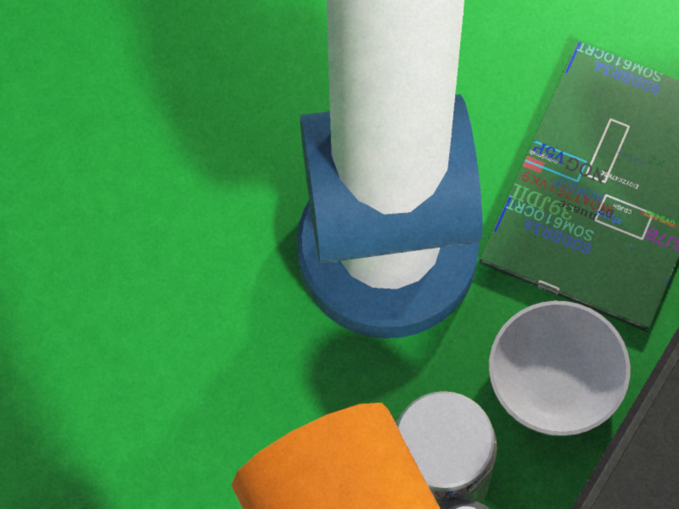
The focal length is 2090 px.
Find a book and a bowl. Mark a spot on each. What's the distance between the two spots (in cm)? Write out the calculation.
Book: at (598, 191), depth ≈ 165.2 cm
Bowl: at (559, 368), depth ≈ 160.8 cm
Gap across the image ≈ 14.2 cm
Depth gap = 165.2 − 160.8 = 4.4 cm
Straight-line distance = √(gap across the image² + depth gap²) = √(14.2² + 4.4²) = 14.9 cm
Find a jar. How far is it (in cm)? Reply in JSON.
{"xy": [451, 444], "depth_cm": 148.0}
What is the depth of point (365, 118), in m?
1.318
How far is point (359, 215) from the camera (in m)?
1.454
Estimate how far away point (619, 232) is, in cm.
163.9
